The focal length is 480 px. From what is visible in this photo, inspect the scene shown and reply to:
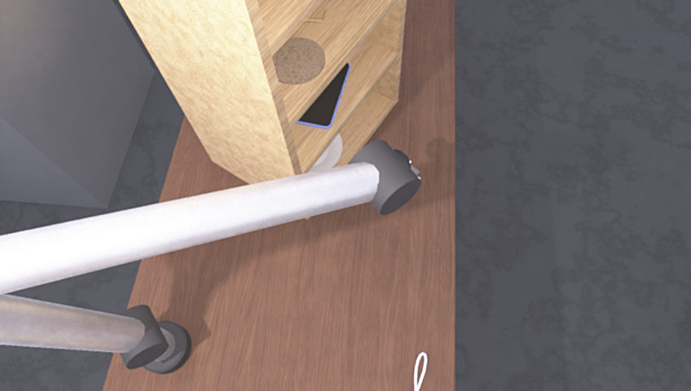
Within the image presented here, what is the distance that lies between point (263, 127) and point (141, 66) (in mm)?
1545

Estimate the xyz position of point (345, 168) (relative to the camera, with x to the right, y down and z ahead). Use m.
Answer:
(0.001, -0.034, 0.599)

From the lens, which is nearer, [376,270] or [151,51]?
[151,51]

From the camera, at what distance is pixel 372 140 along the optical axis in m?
1.068

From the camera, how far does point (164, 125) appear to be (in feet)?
6.575

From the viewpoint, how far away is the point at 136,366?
76.4 cm

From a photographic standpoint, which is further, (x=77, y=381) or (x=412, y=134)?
(x=77, y=381)

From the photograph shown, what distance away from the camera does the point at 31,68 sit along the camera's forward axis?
4.612 feet

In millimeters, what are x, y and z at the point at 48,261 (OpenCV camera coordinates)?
(-271, 60, 438)

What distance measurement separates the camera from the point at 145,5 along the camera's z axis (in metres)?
0.629

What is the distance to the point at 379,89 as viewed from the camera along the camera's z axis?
1.087 metres

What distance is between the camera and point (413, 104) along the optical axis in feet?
3.629

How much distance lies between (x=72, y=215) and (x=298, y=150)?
4.523 feet

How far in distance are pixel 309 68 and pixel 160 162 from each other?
4.499ft

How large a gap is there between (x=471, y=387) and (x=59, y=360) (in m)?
1.354

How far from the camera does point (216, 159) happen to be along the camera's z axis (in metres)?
1.030

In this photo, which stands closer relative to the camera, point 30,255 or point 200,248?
point 30,255

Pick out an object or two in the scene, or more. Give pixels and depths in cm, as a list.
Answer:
- coaster (298, 61): 74.8 cm
